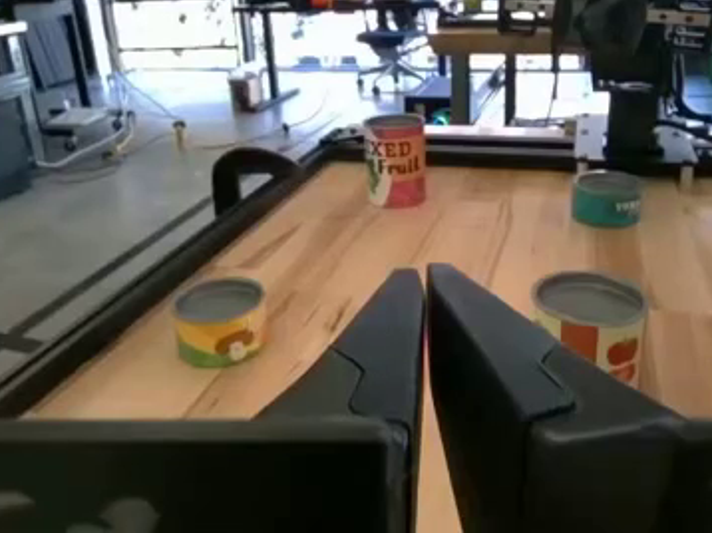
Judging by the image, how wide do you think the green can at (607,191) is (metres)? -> 0.057 metres.
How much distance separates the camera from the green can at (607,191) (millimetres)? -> 595 millimetres.
